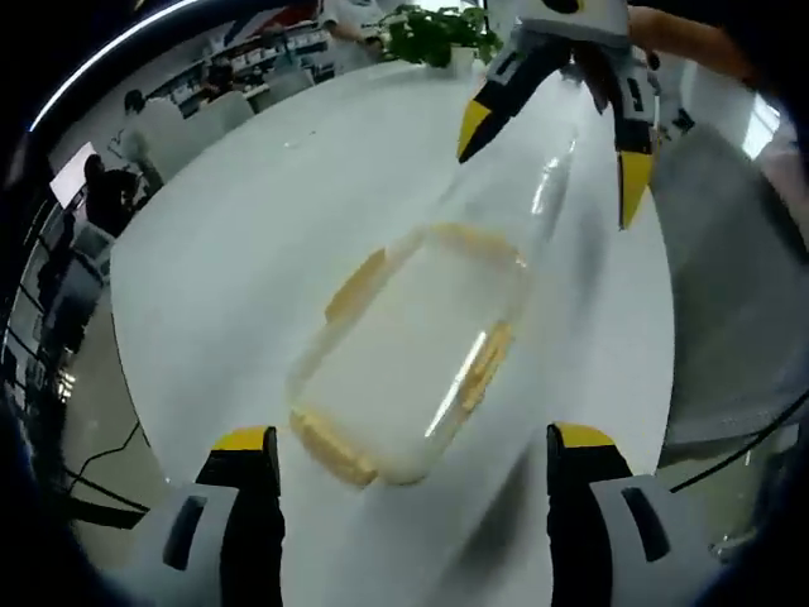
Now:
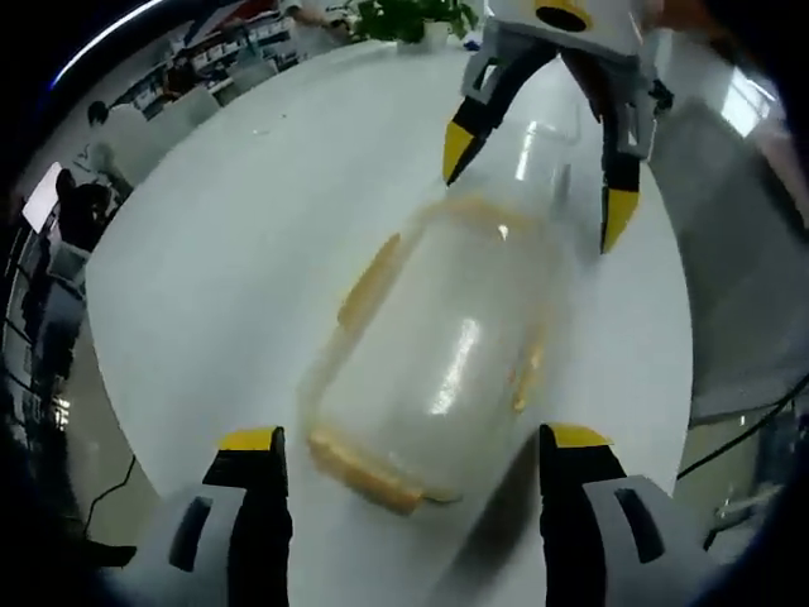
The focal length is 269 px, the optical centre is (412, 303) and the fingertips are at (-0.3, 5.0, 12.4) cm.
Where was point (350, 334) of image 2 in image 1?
[335, 329]
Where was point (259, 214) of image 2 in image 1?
[279, 220]
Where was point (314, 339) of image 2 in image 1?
[307, 329]
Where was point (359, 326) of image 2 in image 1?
[345, 325]
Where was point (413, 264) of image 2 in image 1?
[399, 277]
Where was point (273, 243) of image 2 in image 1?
[287, 247]
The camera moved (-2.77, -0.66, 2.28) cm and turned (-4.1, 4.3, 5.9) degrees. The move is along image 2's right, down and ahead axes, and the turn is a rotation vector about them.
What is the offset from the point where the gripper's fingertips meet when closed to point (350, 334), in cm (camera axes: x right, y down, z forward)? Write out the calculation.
Match in image 1: (335, 329)
Lens distortion: small
Without the rotation = (335, 329) rotated by (4.1, -4.3, -5.9) degrees = (315, 319)
Disparity in x = 315 - 350 = -35 px
Pixels from centre = 315 - 412 = -97 px
Depth = (focal length · move right - pixels from centre · move ahead) / disparity = (269 · (-2.77) - (-97) · 2.28) / (-35) = (-745.13 - (-221.16)) / (-35) = -523.97 / (-35) = 15.0 cm
Right of the camera ≈ -3.6 cm
Down from the camera ≈ 1.8 cm
From the fingertips = (right, down, depth) - fingertips = (-3.6, 1.8, 15.0) - (-0.3, 5.0, 12.4) = (-3.3, -3.2, 2.6) cm
Is that point where the fingertips would close? no
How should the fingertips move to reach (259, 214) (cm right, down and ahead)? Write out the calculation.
Match in image 1: (279, 220)
Lens distortion: too large to triangulate
Depth ≈ 21.9 cm
Right of the camera ≈ -14.8 cm
Down from the camera ≈ -8.6 cm
From the fingertips = (right, down, depth) - fingertips = (-14.8, -8.6, 21.9) - (-0.3, 5.0, 12.4) = (-14.5, -13.6, 9.5) cm
Is that point where the fingertips would close? no
